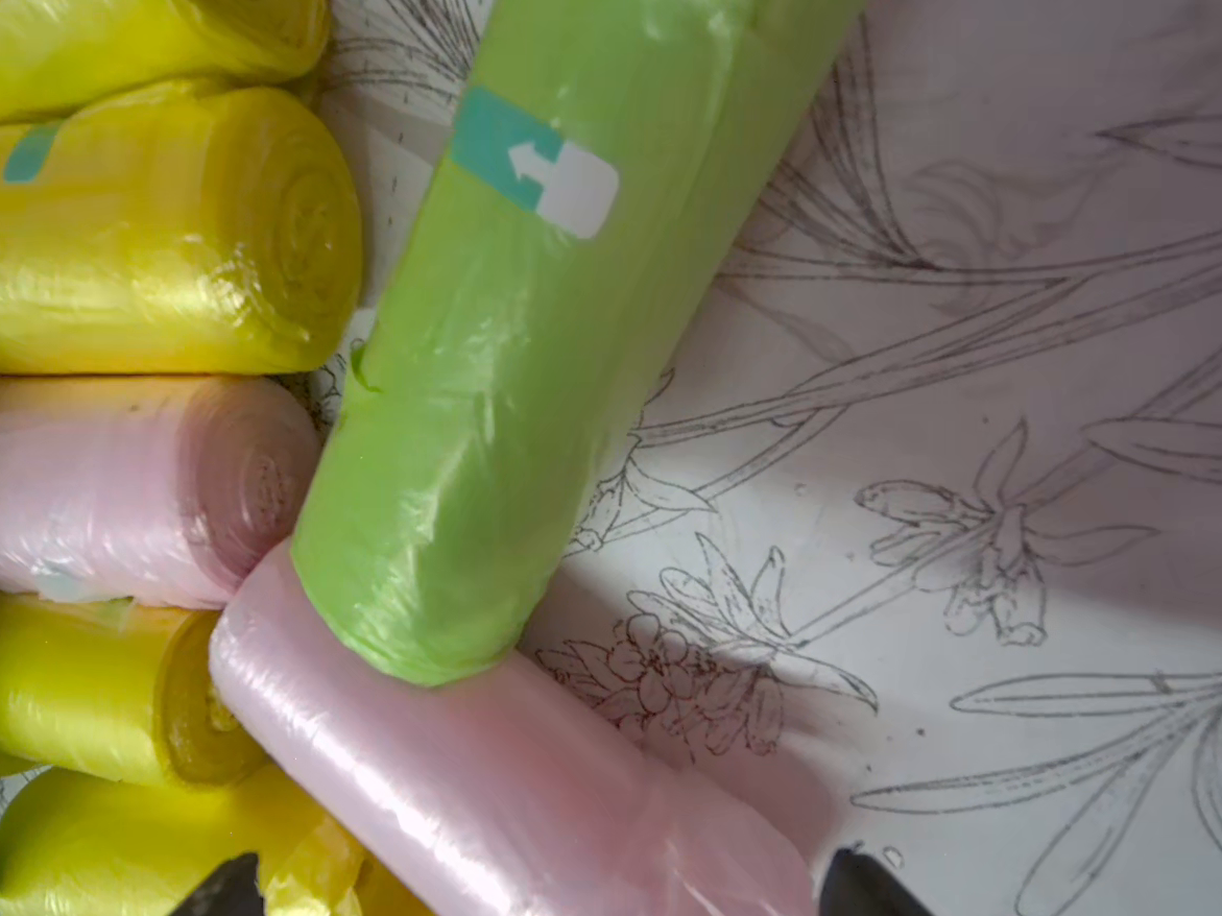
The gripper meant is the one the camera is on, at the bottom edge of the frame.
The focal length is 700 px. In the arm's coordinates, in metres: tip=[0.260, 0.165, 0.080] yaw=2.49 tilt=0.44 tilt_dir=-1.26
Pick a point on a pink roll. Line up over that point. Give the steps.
Pink roll: pixel (534, 754)
Spot straight below the gripper: (663, 672)
Offset right in the image ≈ -0.019 m
Offset up in the image ≈ -0.007 m
Image right, in the arm's axes = (cos(yaw), sin(yaw)) = (cos(2.49), sin(2.49)) = (-0.795, 0.606)
Image up, in the arm's axes = (-sin(yaw), cos(yaw)) = (-0.606, -0.795)
Move = offset right · image right + offset up · image up = -0.019 · (-0.795, 0.606) + (-0.007) · (-0.606, -0.795) = (0.019, -0.006) m
Goal = tip + move = (0.260, 0.165) + (0.019, -0.006) = (0.279, 0.159) m
Distance to move = √(0.019² + (-0.006)²) = 0.01992 m
Lined up to begin with (within 0.02 m)? 0.01992 < 0.02, so yes
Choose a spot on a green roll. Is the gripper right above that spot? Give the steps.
Green roll: pixel (566, 298)
Spot straight below the gripper: (663, 672)
Offset right in the image ≈ -0.008 m
Offset up in the image ≈ 0.075 m
Image right, in the arm's axes = (cos(yaw), sin(yaw)) = (cos(2.49), sin(2.49)) = (-0.795, 0.606)
Image up, in the arm's axes = (-sin(yaw), cos(yaw)) = (-0.606, -0.795)
Move = offset right · image right + offset up · image up = -0.008 · (-0.795, 0.606) + 0.075 · (-0.606, -0.795) = (-0.039, -0.064) m
Goal = tip + move = (0.260, 0.165) + (-0.039, -0.064) = (0.221, 0.101) m
Distance to move = √((-0.039)² + (-0.064)²) = 0.075 m
Lined up (within 0.02 m)? 0.075 ≥ 0.02, so no
